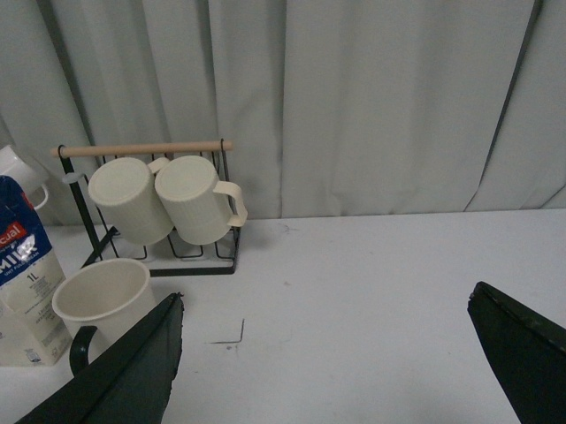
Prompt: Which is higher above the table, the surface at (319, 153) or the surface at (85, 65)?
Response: surface at (85, 65)

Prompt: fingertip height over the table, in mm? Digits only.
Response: 258

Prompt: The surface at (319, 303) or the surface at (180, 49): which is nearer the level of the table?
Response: surface at (319, 303)

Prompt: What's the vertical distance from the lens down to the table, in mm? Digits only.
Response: 329

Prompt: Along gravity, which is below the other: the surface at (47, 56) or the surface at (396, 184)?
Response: surface at (396, 184)

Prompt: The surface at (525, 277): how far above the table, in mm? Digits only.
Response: 0

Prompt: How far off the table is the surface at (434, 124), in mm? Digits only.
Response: 173

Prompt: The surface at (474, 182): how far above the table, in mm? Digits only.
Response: 70

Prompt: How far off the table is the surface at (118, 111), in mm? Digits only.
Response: 208

